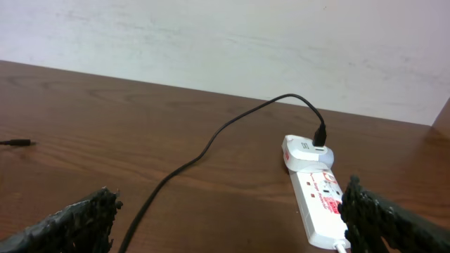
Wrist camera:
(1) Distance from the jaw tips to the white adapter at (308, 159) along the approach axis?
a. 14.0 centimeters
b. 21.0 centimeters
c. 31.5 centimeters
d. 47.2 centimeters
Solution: b
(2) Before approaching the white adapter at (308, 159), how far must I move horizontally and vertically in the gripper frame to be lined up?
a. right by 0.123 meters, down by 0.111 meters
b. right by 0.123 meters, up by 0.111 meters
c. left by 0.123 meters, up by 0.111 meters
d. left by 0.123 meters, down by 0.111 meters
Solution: a
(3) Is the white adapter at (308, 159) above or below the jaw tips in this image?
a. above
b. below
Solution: a
